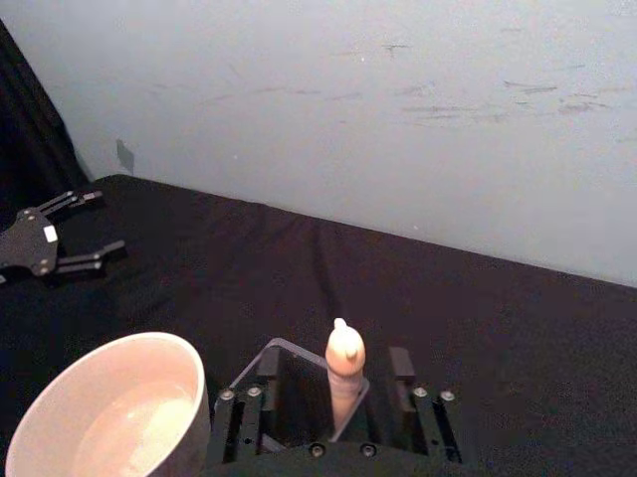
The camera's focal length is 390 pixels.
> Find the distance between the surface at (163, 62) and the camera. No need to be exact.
Approximately 0.57 m.
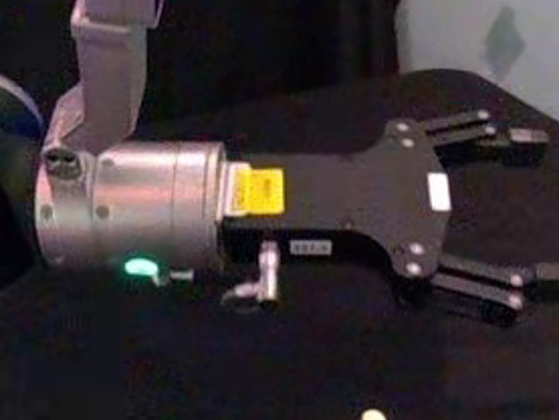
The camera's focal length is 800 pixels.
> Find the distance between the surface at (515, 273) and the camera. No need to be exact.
Approximately 0.31 m.
